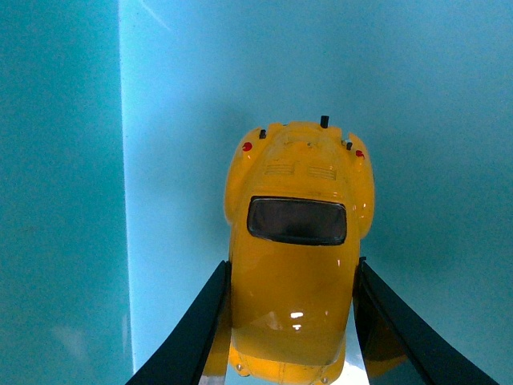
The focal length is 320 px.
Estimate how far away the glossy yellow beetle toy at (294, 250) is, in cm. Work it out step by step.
Actual size ≈ 3.4 cm
Opposite edges: (229, 250), (359, 250)
Size in pixels = 359 - 229 = 130 px
Distance from the camera = focal length · actual size / size in pixels = 320 · 3.4 / 130 = 8.4 cm
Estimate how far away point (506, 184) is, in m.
0.120
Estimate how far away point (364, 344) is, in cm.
8.4
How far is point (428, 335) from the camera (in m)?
0.069
